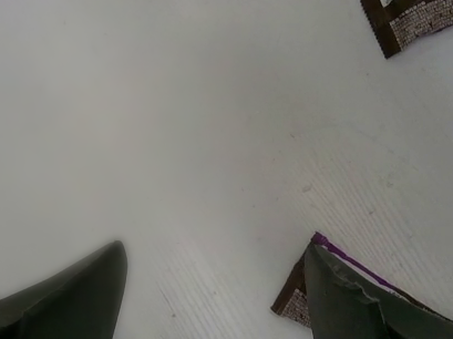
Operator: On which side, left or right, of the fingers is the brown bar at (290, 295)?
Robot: Easy: right.
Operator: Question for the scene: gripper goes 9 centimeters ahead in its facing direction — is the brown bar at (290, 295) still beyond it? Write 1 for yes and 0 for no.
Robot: 0
